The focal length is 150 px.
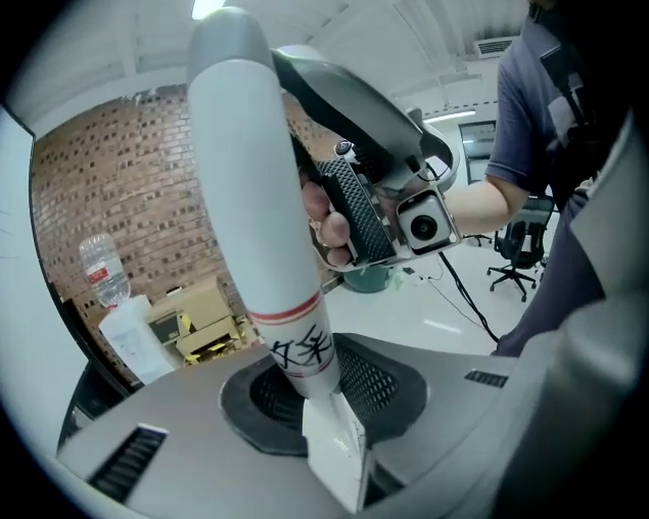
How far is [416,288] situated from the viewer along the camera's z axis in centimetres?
162.2

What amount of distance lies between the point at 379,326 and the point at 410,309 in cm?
37.4

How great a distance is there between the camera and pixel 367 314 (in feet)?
4.708

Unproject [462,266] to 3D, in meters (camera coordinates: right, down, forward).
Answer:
(1.944, 0.112, 1.783)

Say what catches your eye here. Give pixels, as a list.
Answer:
- thick pale pole (242, 200)
- water bottle (101, 270)
- office chair (515, 264)

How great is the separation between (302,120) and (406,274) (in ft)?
7.437

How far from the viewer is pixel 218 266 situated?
108.0cm

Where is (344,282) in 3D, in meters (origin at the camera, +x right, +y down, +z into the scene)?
(0.276, 0.312, 2.073)

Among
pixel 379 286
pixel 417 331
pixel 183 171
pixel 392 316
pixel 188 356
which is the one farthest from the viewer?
pixel 379 286

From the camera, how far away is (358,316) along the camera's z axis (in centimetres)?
144.2

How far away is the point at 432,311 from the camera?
125.0 centimetres

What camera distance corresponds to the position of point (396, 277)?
6.025 ft

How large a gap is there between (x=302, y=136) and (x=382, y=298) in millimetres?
1957

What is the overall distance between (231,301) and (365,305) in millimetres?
1282

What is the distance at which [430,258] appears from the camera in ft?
7.120

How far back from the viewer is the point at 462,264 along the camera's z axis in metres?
1.827

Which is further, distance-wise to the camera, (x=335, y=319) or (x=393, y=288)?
(x=393, y=288)

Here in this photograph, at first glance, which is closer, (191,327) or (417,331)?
(191,327)
